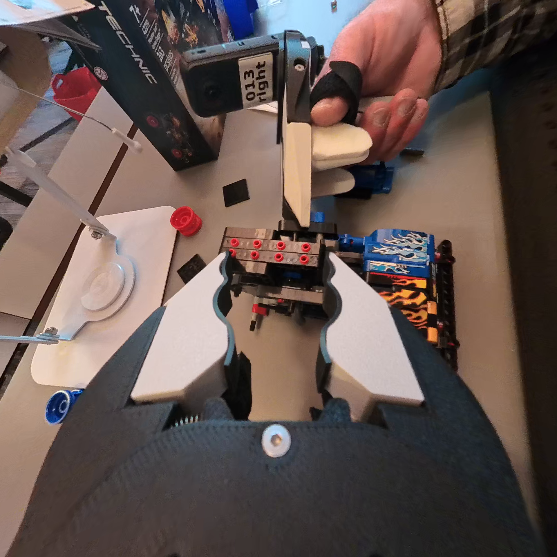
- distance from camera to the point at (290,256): 14.4 centimetres
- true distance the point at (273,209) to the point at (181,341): 22.0 centimetres
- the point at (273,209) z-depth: 27.1 centimetres
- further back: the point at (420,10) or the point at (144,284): The point at (144,284)
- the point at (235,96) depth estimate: 21.3 centimetres
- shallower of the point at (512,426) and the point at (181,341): The point at (181,341)
